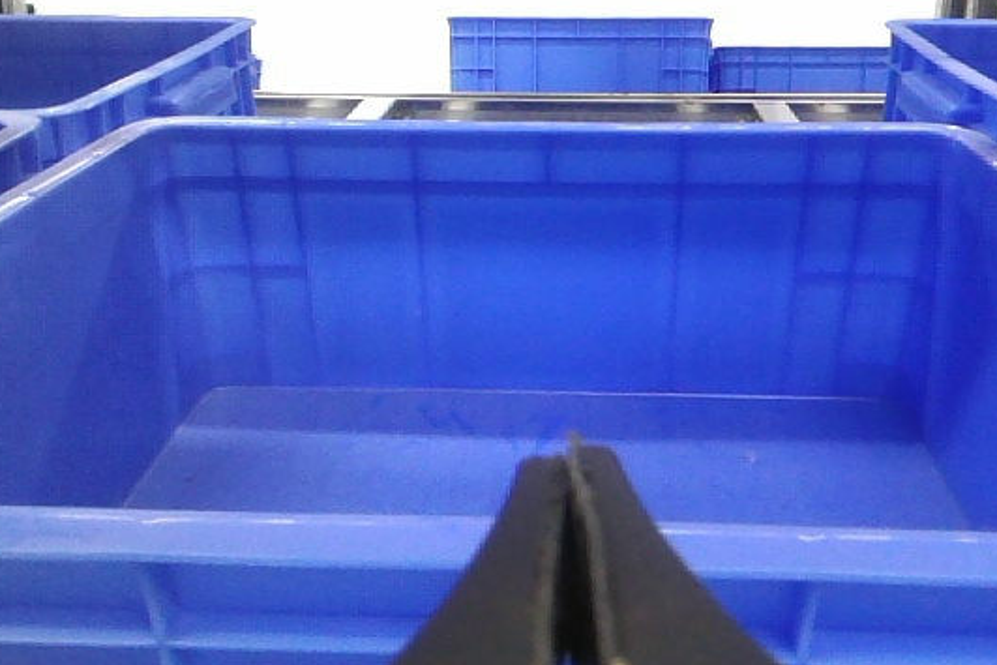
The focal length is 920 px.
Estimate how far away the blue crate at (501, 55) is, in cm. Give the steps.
Real size ≈ 42.1 cm
Opposite edges: (452, 54), (709, 54)
Apparent size = 709 - 452 = 257 px
Depth = focal length × real size / apparent size = 920 × 42.1 / 257 = 150.7 cm
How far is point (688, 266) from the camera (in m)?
0.499
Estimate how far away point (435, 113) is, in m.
1.150
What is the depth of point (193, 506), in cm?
44.5
